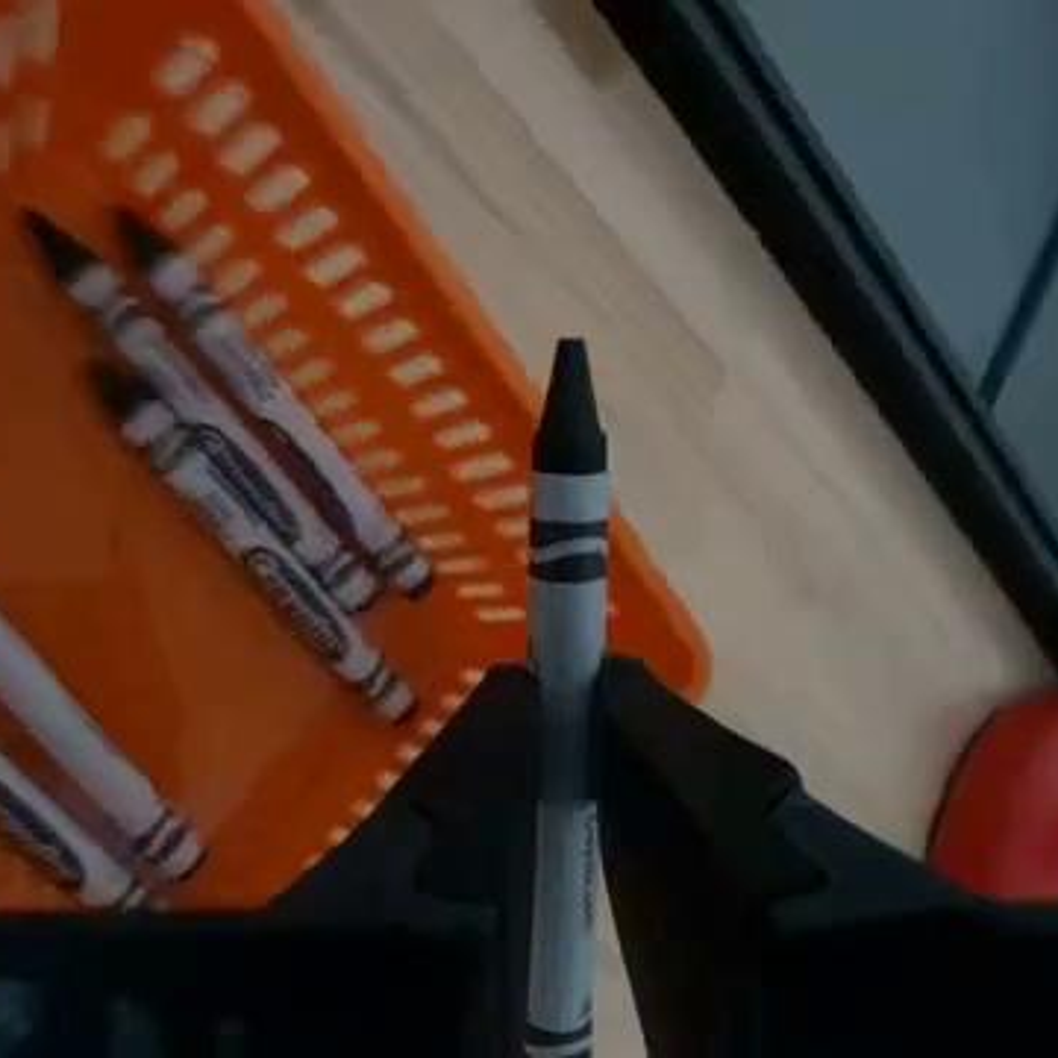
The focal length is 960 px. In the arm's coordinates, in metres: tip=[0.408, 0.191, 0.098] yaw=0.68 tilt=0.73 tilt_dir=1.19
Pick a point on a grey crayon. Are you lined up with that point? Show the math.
Grey crayon: pixel (562, 677)
Going straight down, the gripper lands at: (246, 632)
Offset right in the picture ≈ -0.008 m, ignoring height (the point only appears right of the landing spot because of the viewpoint)
Offset up in the picture ≈ 0.006 m, ignoring height (the point only appears below the landing spot because of the viewpoint)
Picture right, in the arm's axes = (cos(yaw), sin(yaw)) = (cos(0.68), sin(0.68)) = (0.778, 0.629)
Picture up, in the arm's axes = (-sin(yaw), cos(yaw)) = (-0.629, 0.778)
Move = offset right * picture right + offset up * picture up = -0.008 * (0.778, 0.629) + 0.006 * (-0.629, 0.778) = (-0.010, 0.000) m
New position = tip + move = (0.408, 0.191) + (-0.010, 0.000) = (0.398, 0.191) m
Distance to move = sqrt((-0.010)^2 + 0.000^2) = 0.010 m
Lined up (within 0.02 m)? 0.010 < 0.02, so yes
